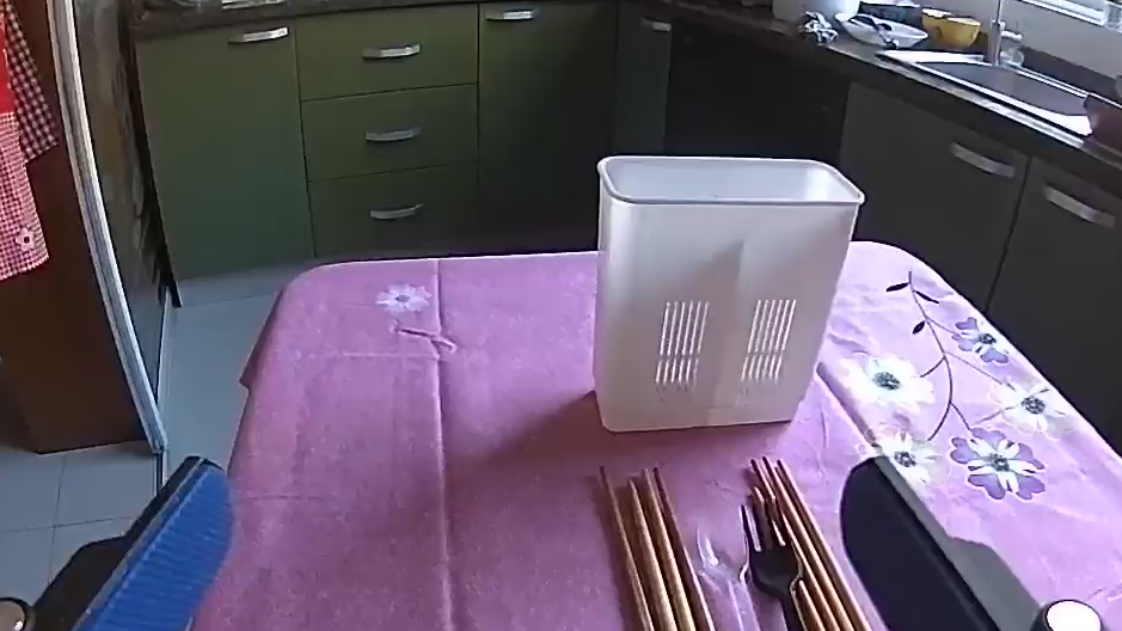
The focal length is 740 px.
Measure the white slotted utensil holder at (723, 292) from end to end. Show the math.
Physical size ≈ 16.8 cm
Endpoints: (722, 427), (732, 157)
Size in the image = √((732 - 722)² + (427 - 157)²) = 270 px
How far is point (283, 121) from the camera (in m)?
1.766
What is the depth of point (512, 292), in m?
0.598
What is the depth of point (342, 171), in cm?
189.4
